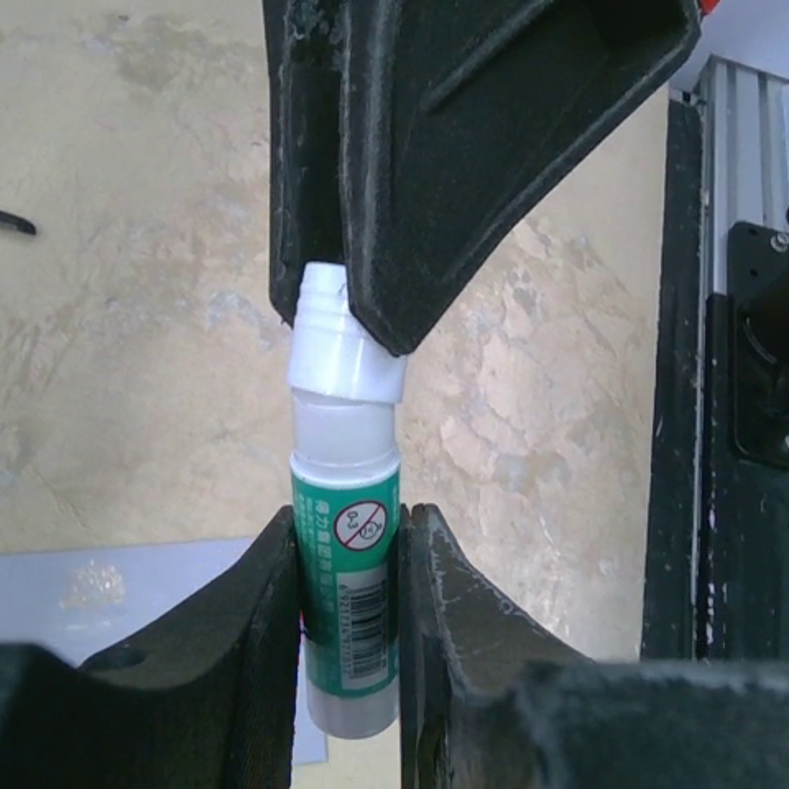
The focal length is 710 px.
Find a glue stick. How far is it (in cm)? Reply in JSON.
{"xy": [342, 373], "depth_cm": 11.0}
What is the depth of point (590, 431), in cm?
44.2
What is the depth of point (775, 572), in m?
0.413
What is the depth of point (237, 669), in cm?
7.4
